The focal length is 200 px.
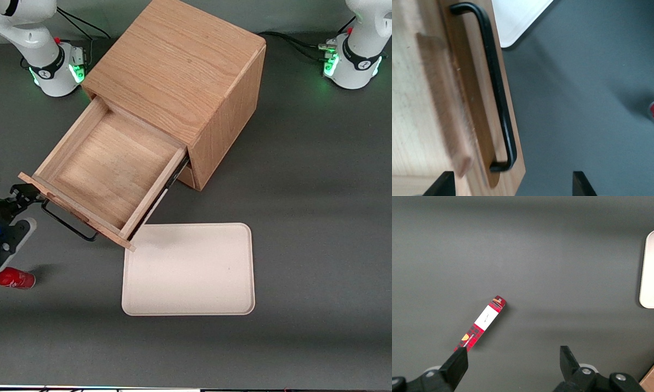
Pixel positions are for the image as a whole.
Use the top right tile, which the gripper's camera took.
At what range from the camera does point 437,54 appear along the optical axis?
0.160m

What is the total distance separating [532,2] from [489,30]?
268 millimetres

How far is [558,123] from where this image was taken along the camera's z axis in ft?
1.465

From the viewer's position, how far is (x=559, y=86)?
42.3 centimetres

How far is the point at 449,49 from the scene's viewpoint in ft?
0.541

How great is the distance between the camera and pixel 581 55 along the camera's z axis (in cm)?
39.4

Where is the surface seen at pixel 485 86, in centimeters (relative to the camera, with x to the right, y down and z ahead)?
(-3.8, -1.2, 20.7)

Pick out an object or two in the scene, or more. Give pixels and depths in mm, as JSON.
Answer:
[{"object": "handle", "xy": [494, 77], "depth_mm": 169}]

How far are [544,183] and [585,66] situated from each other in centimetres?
30.9

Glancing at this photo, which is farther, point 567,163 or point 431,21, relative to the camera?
point 567,163

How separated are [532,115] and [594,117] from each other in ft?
0.446

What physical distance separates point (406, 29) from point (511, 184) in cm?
24.1

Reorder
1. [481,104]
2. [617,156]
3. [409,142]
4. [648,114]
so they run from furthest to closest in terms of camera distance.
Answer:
[617,156] > [648,114] > [409,142] > [481,104]

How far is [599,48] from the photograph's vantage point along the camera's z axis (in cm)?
38.0

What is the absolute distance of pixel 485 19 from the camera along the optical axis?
164 millimetres

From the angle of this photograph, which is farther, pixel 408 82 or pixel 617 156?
pixel 617 156

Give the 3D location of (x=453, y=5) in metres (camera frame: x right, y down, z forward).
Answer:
(-0.058, -0.078, 0.171)

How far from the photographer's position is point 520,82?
1.470 feet
